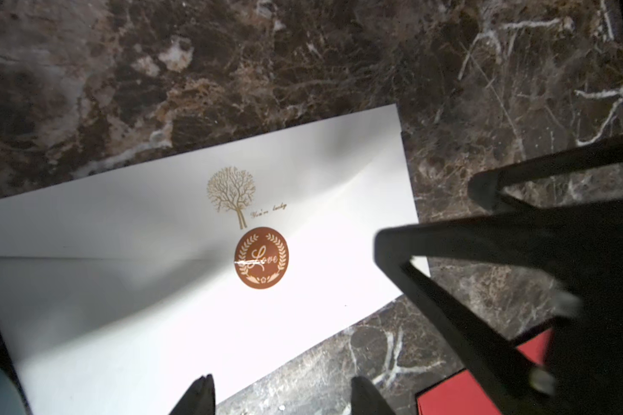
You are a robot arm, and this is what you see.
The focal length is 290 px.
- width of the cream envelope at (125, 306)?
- 11.2 centimetres
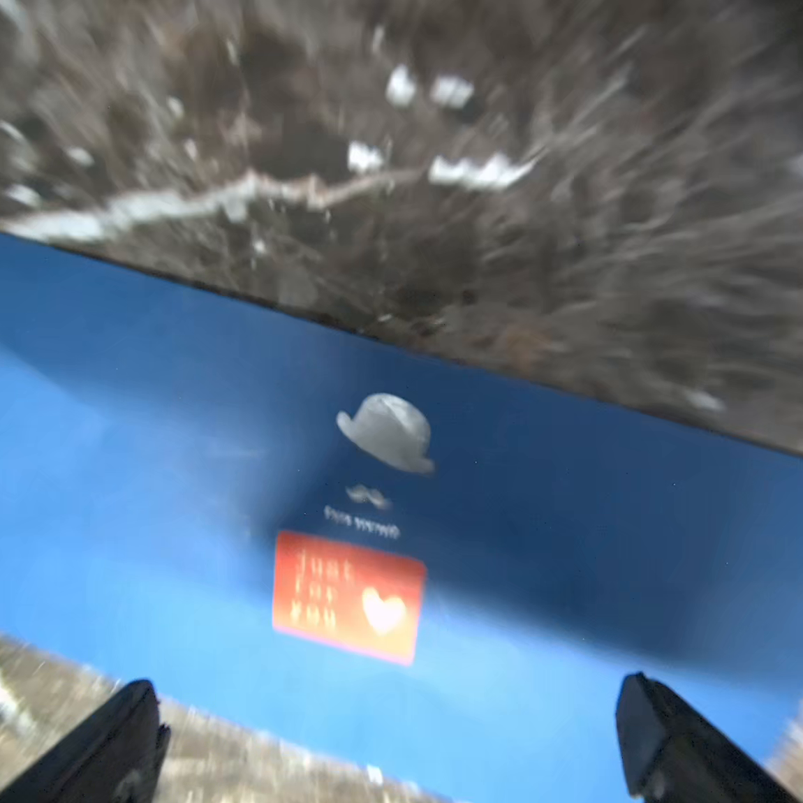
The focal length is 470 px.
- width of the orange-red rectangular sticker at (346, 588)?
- 3.7 centimetres
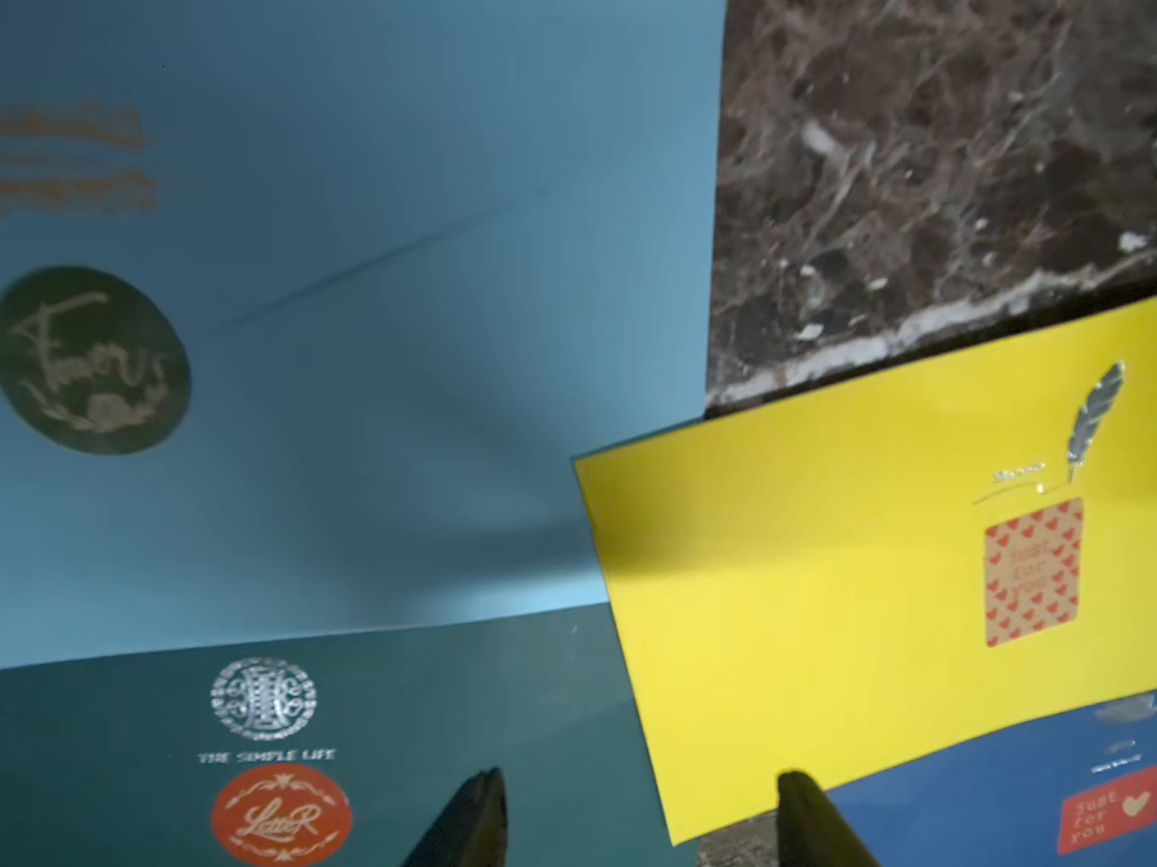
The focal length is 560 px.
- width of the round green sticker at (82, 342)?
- 3.1 centimetres
